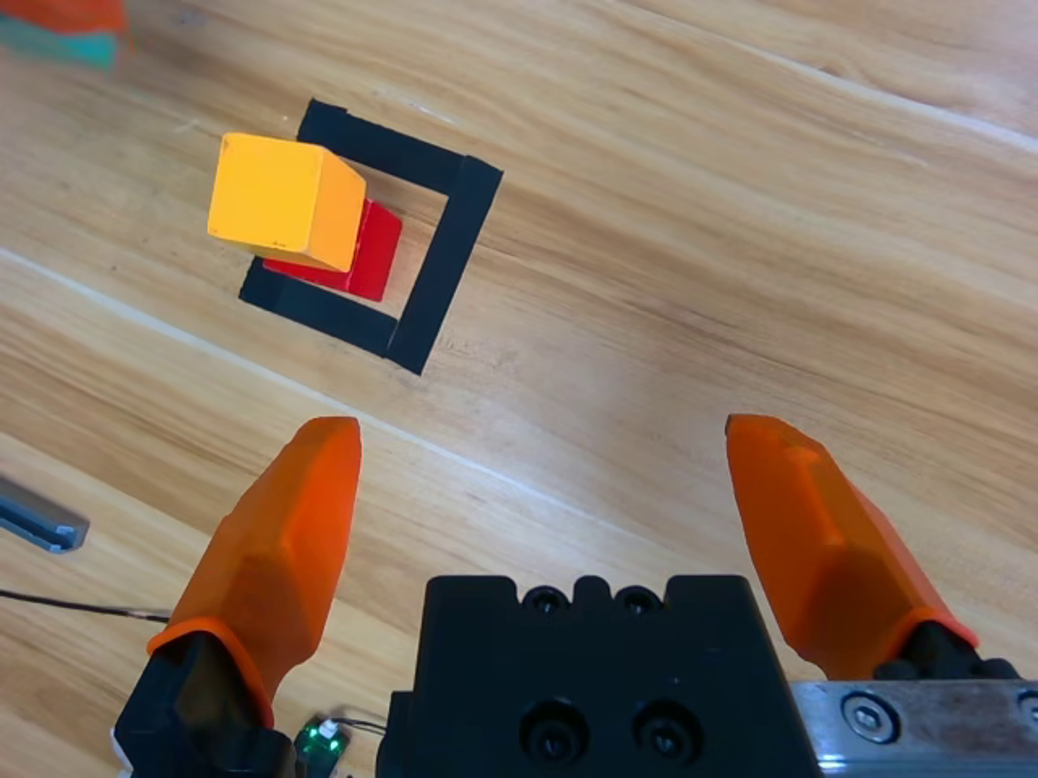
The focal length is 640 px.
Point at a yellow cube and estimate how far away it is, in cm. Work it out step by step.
Location: (286, 195)
Endpoints: (215, 188), (360, 214)
Span in pixels = sqrt((360 - 215)^2 + (214 - 188)^2) = 147 px
True span: about 5.3 cm
Depth = focal length * true span / span in pixels = 640 * 5.3 / 147 = 23.1 cm
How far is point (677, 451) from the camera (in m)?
0.29
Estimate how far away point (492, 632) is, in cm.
7.6
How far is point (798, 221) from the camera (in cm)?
27.3
